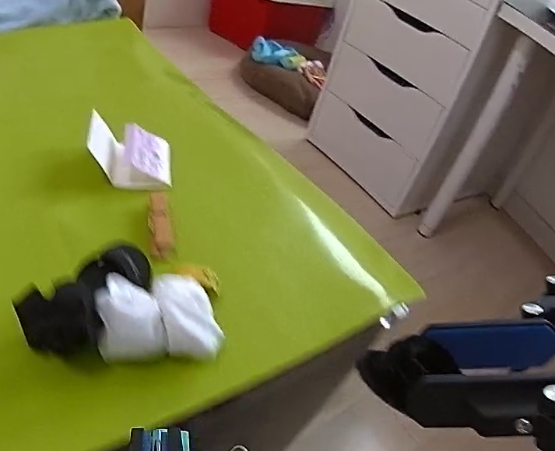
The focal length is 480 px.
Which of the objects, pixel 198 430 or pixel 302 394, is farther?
pixel 302 394

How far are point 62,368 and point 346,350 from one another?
0.201m

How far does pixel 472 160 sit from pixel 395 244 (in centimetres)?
27.7

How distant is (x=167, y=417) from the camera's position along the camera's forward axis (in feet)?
0.747

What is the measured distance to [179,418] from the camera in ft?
0.759

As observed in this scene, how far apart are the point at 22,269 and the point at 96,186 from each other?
102 millimetres

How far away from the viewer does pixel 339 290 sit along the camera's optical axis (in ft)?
1.133

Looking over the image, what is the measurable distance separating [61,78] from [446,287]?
0.910m

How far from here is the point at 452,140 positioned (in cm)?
109.1

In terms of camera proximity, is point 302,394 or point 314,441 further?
point 314,441

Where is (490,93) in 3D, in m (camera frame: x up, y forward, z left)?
(0.327, 1.033, -0.515)

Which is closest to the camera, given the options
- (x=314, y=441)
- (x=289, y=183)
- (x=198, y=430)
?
(x=198, y=430)

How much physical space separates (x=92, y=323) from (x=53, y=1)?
59.7 cm

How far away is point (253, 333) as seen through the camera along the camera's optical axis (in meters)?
0.289

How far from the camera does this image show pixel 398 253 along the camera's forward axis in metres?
1.096

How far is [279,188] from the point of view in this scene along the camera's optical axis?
0.424 metres

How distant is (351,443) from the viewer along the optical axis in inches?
27.07

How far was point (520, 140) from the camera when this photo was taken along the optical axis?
1347 mm

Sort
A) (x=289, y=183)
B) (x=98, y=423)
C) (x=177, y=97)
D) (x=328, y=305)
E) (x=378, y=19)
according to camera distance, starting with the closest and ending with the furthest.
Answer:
(x=98, y=423) < (x=328, y=305) < (x=289, y=183) < (x=177, y=97) < (x=378, y=19)

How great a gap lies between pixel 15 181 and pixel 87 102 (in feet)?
0.494

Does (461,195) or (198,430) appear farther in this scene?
(461,195)

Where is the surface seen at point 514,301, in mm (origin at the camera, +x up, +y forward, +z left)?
(-159, 1146, -632)

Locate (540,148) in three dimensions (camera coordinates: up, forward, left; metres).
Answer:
(0.282, 1.357, -0.848)
